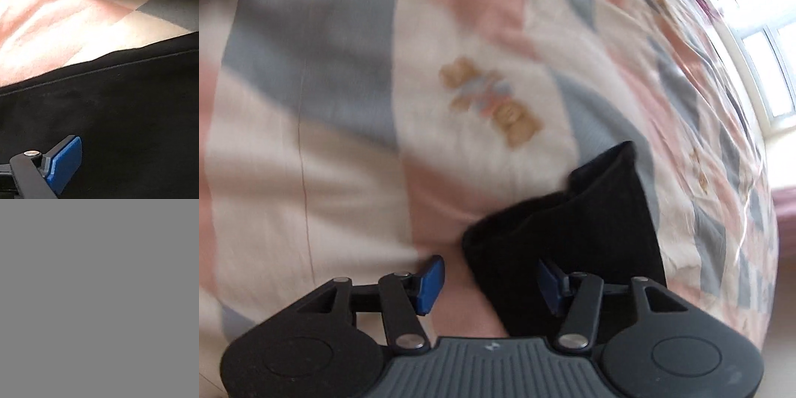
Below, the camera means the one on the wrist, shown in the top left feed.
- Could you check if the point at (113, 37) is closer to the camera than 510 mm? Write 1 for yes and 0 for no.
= 1
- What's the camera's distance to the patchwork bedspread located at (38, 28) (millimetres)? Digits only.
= 246
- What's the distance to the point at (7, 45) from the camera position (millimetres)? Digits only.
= 263
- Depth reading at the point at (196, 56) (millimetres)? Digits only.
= 179
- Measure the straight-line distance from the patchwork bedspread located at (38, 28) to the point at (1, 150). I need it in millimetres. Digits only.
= 121
